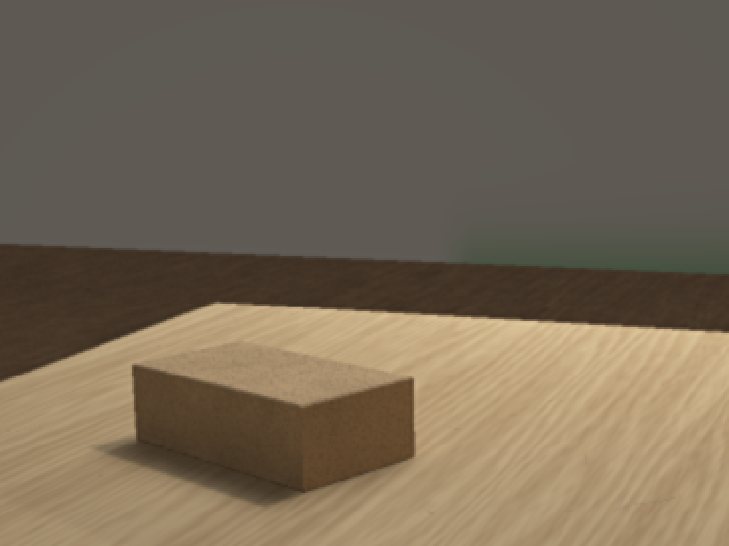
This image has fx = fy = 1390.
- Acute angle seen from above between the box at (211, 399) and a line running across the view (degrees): 45
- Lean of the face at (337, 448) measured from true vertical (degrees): 0
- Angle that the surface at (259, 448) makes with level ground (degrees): 90
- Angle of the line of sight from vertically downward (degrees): 81
